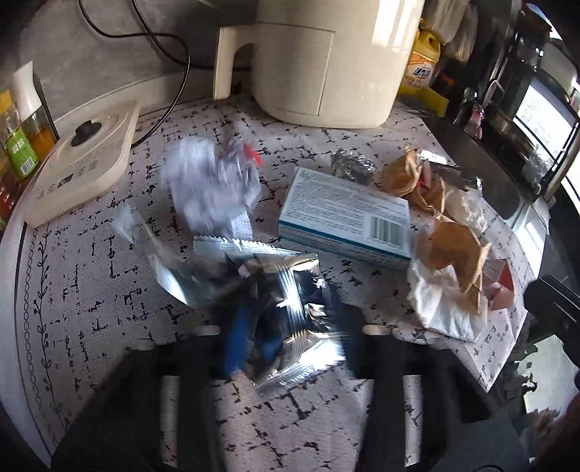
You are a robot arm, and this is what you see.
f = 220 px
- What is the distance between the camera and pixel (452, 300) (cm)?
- Estimated at 15.1 cm.
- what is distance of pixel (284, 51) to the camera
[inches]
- About 7.4 in.
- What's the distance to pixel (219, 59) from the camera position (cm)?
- Pixel (219, 59) sits about 21.4 cm away.
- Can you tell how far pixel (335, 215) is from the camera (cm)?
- Roughly 16.1 cm from the viewpoint.
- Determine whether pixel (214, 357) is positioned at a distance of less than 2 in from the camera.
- No.
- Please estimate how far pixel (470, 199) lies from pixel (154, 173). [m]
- I'd say 0.381 m.
